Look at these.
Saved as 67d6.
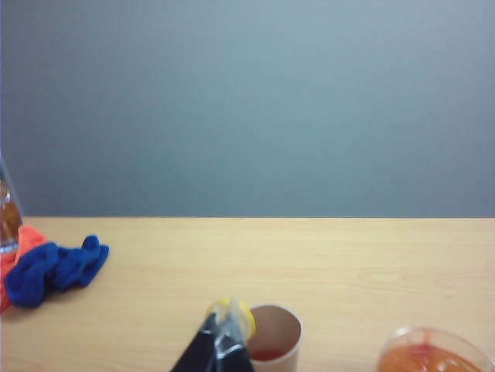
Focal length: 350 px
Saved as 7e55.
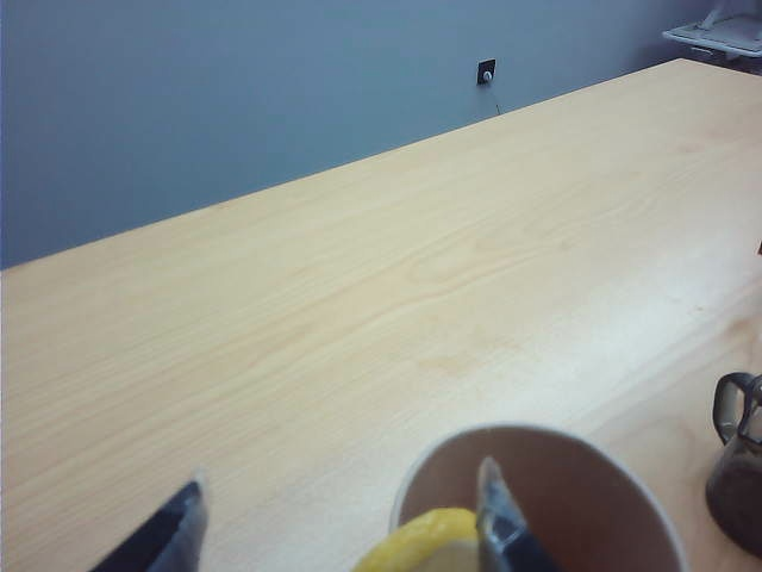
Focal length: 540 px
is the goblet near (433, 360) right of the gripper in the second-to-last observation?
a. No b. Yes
b
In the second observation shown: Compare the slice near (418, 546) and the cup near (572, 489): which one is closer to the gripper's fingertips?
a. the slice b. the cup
a
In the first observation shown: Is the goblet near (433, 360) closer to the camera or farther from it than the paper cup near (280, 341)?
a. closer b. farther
a
